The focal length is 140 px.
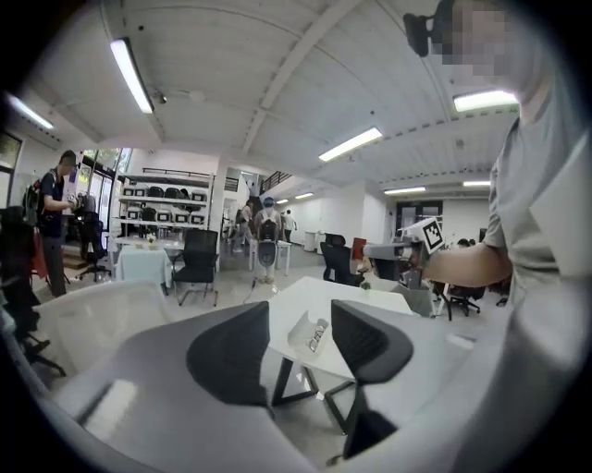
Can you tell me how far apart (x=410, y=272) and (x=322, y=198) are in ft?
17.929

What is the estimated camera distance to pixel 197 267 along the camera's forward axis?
1.707m

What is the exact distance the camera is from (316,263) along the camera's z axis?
168.44 inches

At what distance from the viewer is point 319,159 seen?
325.8 centimetres

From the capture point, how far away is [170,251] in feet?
6.241

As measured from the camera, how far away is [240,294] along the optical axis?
2086 mm

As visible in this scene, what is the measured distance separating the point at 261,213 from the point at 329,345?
2290 millimetres

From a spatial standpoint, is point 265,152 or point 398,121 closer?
point 398,121

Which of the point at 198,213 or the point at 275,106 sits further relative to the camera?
the point at 198,213

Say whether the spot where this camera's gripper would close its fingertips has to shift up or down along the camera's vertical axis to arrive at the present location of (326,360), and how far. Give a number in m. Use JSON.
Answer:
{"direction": "down", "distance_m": 0.316}

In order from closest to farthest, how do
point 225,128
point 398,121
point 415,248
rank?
1. point 415,248
2. point 398,121
3. point 225,128

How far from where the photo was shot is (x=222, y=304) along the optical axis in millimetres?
1708

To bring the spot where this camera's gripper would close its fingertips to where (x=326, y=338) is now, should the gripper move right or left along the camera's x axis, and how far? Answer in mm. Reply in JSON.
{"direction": "right", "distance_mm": 85}

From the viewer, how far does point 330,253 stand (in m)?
1.881

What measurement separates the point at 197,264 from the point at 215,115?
2.482 metres

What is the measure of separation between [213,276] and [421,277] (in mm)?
1942

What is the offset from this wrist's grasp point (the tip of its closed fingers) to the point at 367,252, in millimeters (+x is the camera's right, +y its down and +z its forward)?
(136, -13, 167)

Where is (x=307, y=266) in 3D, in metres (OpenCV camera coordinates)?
(0.225, 0.951, 3.967)

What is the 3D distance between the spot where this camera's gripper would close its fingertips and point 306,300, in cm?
65.7

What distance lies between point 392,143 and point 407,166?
4.221ft

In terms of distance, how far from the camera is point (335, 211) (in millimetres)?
4873

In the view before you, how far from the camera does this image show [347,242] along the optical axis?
435.9 cm

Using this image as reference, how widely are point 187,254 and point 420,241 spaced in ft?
7.691

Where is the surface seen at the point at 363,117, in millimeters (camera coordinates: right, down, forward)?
(971, -1791, 1653)

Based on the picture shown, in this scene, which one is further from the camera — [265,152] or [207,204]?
[265,152]

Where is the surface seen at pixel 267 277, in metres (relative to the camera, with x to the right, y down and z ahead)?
(-0.654, 0.896, 2.726)

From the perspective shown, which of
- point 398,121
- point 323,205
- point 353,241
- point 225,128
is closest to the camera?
point 398,121
